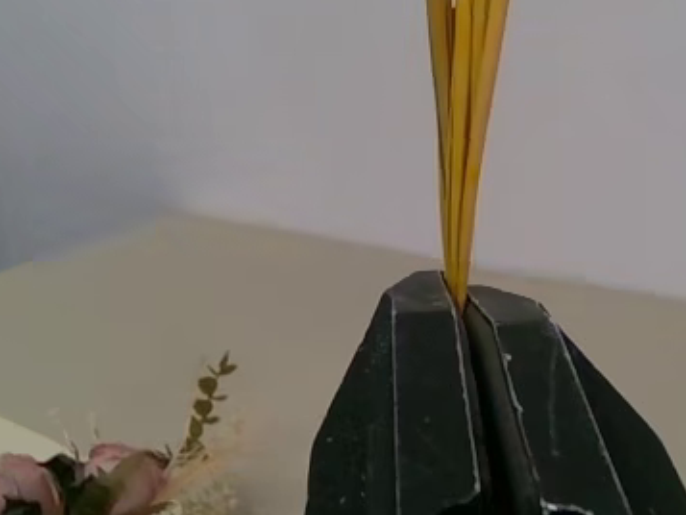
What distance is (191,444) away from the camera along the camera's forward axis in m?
0.40

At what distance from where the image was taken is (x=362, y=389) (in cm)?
7.4

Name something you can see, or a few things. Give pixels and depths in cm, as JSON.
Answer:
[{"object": "stems", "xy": [462, 25], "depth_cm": 8.1}]

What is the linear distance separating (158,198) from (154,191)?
10 mm

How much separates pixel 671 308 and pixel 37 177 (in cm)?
80.7

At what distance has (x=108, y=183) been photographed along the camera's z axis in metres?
0.95

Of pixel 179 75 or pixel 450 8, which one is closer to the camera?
pixel 450 8

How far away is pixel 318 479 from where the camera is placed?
0.07m

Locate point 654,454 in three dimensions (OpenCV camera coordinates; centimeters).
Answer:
(2.7, 1.7, 6.5)

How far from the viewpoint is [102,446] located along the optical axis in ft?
1.10

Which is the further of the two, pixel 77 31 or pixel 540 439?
pixel 77 31

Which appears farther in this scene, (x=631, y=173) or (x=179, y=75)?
(x=179, y=75)

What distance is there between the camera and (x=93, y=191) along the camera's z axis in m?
0.97

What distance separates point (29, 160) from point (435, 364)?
41.58 inches

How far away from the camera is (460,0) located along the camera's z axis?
8.1 cm

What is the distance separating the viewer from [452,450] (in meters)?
0.06

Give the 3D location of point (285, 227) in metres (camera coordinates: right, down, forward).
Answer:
(-0.062, -0.033, 0.838)

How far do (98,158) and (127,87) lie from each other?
0.361ft
